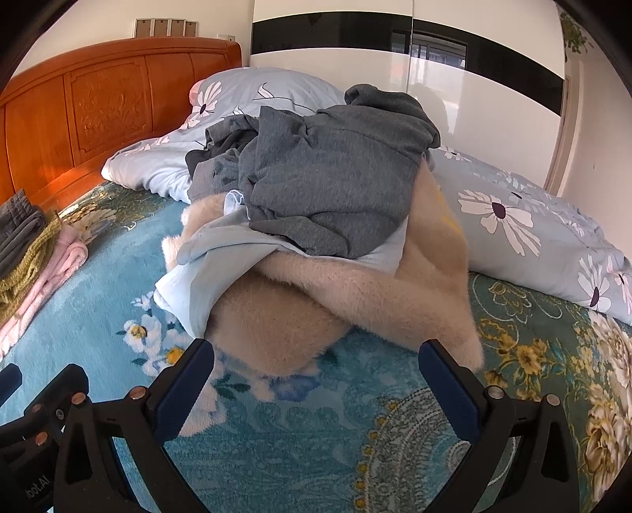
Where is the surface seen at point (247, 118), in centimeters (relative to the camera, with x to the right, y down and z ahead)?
(-13.9, -31.1, 42.0)

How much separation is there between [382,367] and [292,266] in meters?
0.12

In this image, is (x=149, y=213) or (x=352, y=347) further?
(x=149, y=213)

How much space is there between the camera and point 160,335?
0.685 feet

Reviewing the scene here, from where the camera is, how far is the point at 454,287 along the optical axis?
0.24m

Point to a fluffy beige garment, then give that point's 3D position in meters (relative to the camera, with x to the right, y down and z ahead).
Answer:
(316,311), at (0.002, 0.038, 0.207)

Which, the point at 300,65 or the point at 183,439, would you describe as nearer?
the point at 183,439

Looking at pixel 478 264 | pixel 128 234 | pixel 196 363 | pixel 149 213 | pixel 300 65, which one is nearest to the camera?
pixel 196 363

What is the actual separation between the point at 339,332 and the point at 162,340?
0.586 ft

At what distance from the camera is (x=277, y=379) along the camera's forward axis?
0.609 ft

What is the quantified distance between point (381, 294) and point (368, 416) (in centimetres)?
10.0

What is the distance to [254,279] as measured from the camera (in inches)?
7.71

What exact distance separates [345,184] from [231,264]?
0.15 m

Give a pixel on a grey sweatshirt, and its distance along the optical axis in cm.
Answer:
(336,177), 25.7 cm

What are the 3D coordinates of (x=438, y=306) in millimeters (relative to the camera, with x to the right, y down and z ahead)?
(115, 36, 202)

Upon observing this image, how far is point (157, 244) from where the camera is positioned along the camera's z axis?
0.33m

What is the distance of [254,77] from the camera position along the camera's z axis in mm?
637

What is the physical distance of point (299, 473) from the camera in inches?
4.89

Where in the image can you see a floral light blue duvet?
(533, 220)

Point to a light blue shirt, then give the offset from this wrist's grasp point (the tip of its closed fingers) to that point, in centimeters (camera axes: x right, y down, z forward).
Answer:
(205, 272), offset (-8.7, -3.3, 5.0)

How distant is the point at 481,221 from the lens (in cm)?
32.0
